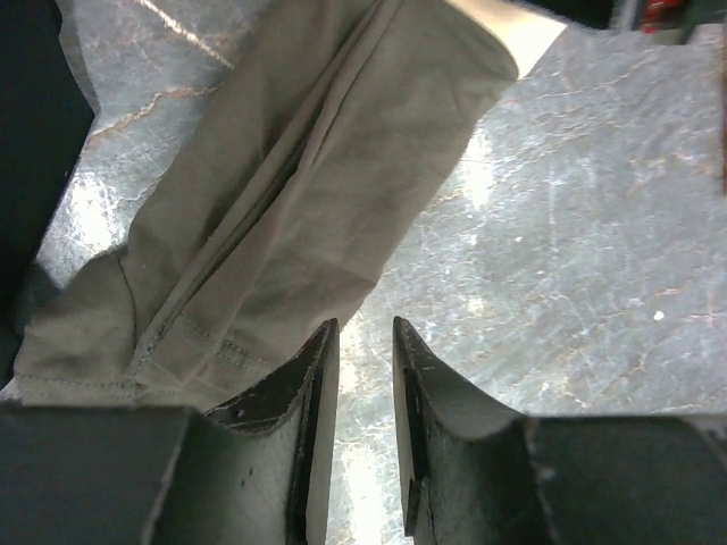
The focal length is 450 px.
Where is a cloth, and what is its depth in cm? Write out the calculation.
Location: (336, 127)
Edge pixels: (177, 156), (363, 299)
Size in the image = sqrt((363 - 177)^2 + (299 - 156)^2) = 235 px
Physical size ≈ 9.1 cm
Distance from the camera = focal length * physical size / size in the image = 450 * 9.1 / 235 = 17.4 cm
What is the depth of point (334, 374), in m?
0.13
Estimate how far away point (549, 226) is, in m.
0.24
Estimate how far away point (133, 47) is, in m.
0.15
